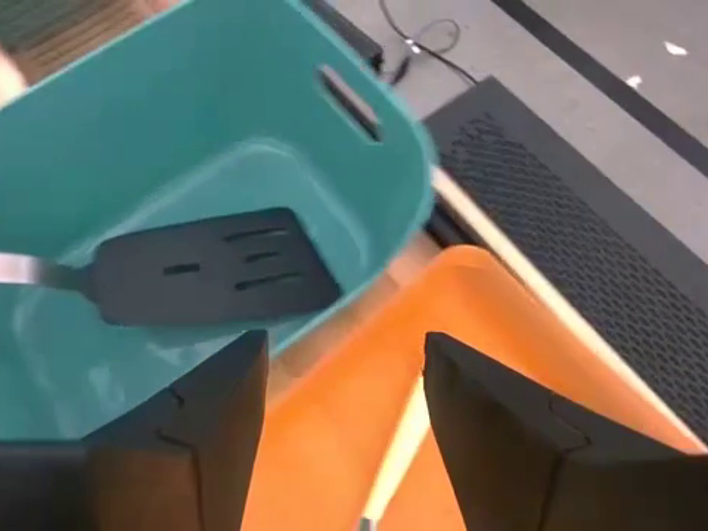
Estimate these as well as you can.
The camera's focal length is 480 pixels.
Please tell me the depth of the black slotted spatula at (210, 266) as seen from the camera.
A) 0.30m
B) 0.17m
A) 0.30m
In the actual world, the black slotted spatula at (210, 266) is how far from point (403, 480)?
A) 0.18m
B) 0.35m
A) 0.18m
Give me the range from the camera to point (61, 387).
A) 0.15m
B) 0.29m
B) 0.29m
Give me the range from the camera to point (645, 491).
A) 0.19m
B) 0.05m
C) 0.08m
D) 0.12m
B) 0.05m
What's the z-distance of point (403, 480) from the camera?
A) 0.28m
B) 0.17m
A) 0.28m
